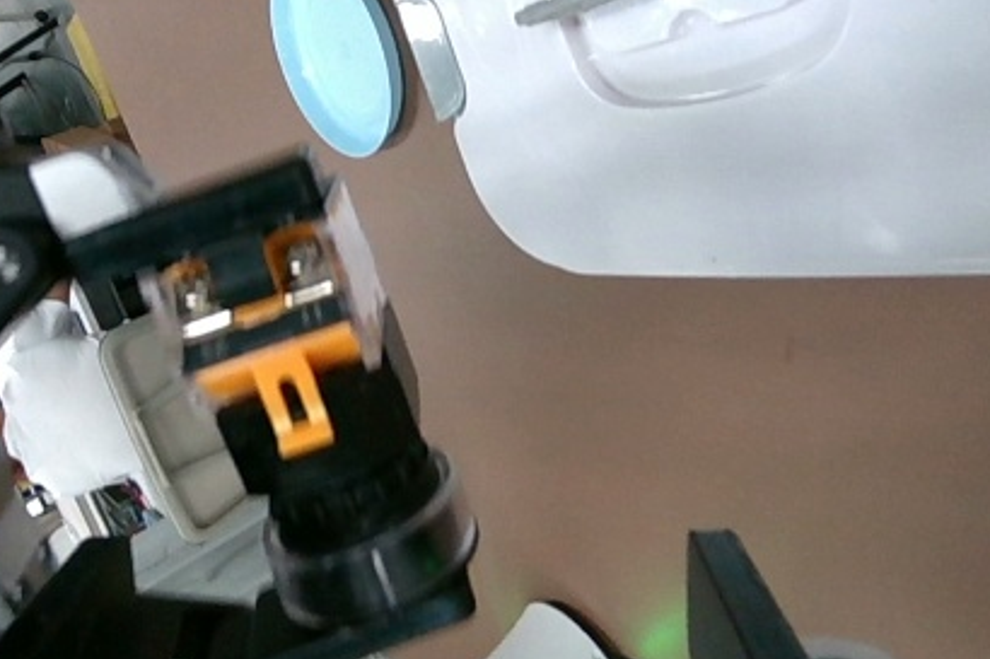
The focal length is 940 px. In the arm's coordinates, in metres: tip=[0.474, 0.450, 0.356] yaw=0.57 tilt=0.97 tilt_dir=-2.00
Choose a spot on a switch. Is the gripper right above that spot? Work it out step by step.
Switch: pixel (293, 399)
Spot straight below the gripper: (410, 549)
Error right in the picture ~ -0.004 m
Error up in the picture ~ 0.043 m
Picture right, in the arm's axes = (cos(yaw), sin(yaw)) = (cos(0.57), sin(0.57)) = (0.842, 0.540)
Picture up, in the arm's axes = (-sin(yaw), cos(yaw)) = (-0.540, 0.842)
Move = error right * picture right + error up * picture up = -0.004 * (0.842, 0.540) + 0.043 * (-0.540, 0.842) = (-0.027, 0.034) m
Target = tip + move = (0.474, 0.450) + (-0.027, 0.034) = (0.447, 0.484) m
Length of the move = sqrt((-0.027)**2 + 0.034**2) = 0.043 m
Lined up (within 0.02 m)? 0.043 >= 0.02, so no
